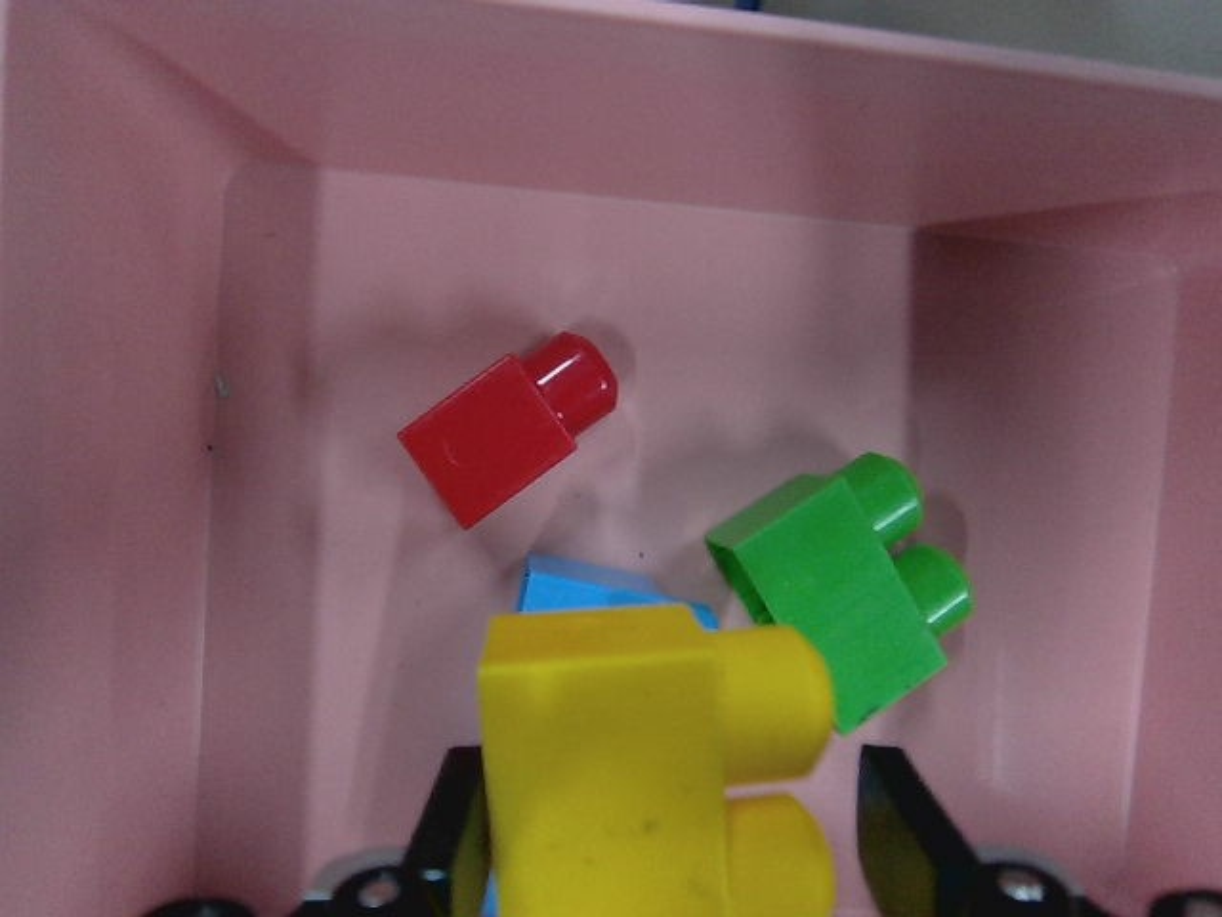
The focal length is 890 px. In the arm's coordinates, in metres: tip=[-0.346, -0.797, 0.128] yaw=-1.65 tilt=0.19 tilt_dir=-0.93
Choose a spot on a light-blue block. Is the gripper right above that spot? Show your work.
Light-blue block: pixel (558, 583)
Spot straight below the gripper: (684, 779)
Gap right in the image ≈ -0.017 m
Gap up in the image ≈ 0.026 m
Image right, in the arm's axes = (cos(yaw), sin(yaw)) = (cos(-1.65), sin(-1.65)) = (-0.079, -0.997)
Image up, in the arm's axes = (-sin(yaw), cos(yaw)) = (0.997, -0.079)
Move = gap right × image right + gap up × image up = -0.017 × (-0.079, -0.997) + 0.026 × (0.997, -0.079) = (0.027, 0.015) m
New position = tip + move = (-0.346, -0.797) + (0.027, 0.015) = (-0.319, -0.782) m
Length of the move = √(0.027² + 0.015²) = 0.031 m
Lined up (within 0.02 m)? 0.031 ≥ 0.02, so no
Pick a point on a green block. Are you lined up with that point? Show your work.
Green block: pixel (804, 554)
Spot straight below the gripper: (684, 779)
Gap right in the image ≈ 0.053 m
Gap up in the image ≈ 0.031 m
Image right, in the arm's axes = (cos(yaw), sin(yaw)) = (cos(-1.65), sin(-1.65)) = (-0.079, -0.997)
Image up, in the arm's axes = (-sin(yaw), cos(yaw)) = (0.997, -0.079)
Move = gap right × image right + gap up × image up = 0.053 × (-0.079, -0.997) + 0.031 × (0.997, -0.079) = (0.027, -0.055) m
New position = tip + move = (-0.346, -0.797) + (0.027, -0.055) = (-0.319, -0.852) m
Length of the move = √(0.027² + (-0.055)²) = 0.061 m
Lined up (within 0.02 m)? 0.061 ≥ 0.02, so no
